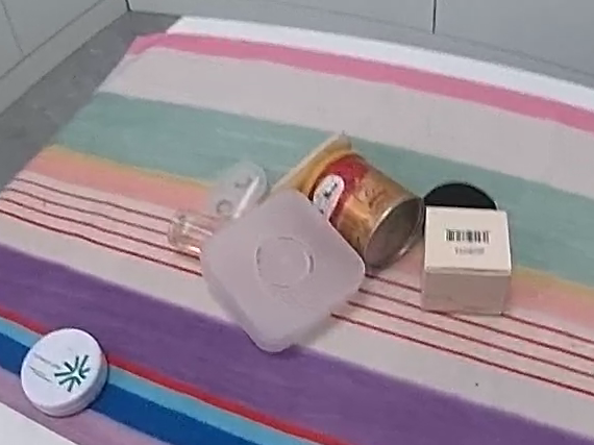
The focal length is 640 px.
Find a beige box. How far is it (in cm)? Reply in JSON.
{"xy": [465, 257], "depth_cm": 36.7}
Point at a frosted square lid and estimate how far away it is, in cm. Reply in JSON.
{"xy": [282, 270], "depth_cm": 38.0}
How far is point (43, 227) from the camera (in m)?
0.454
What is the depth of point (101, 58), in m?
1.420
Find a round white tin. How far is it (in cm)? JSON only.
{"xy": [64, 372], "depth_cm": 36.1}
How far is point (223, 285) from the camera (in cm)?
37.2
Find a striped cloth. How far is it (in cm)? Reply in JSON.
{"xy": [567, 409], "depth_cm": 35.7}
